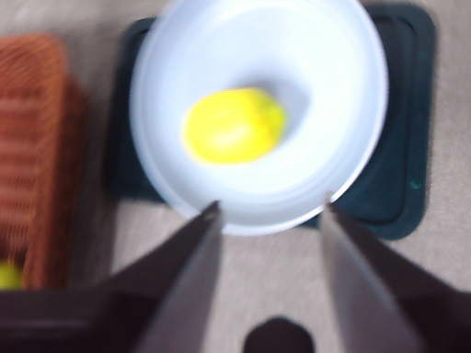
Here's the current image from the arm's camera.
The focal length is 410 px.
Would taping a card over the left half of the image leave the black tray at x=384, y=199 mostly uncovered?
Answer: yes
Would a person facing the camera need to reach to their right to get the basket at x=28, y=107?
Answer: yes
